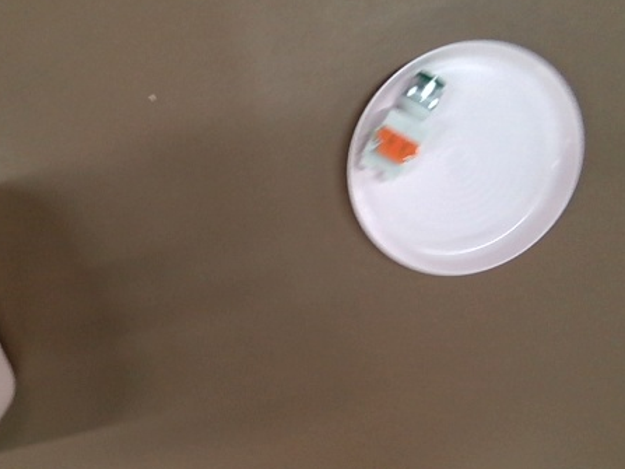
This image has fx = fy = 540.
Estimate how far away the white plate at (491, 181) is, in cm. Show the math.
Physical size ≈ 18.3 cm
Edge pixels: (388, 80), (542, 234)
Apparent size = √((542 − 388)² + (234 − 80)²) = 218 px
Distance from the camera = focal length × physical size / apparent size = 540 × 18.3 / 218 = 45.3 cm
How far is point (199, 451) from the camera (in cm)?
55.5
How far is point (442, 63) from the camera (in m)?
0.420
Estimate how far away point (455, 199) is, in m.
0.460
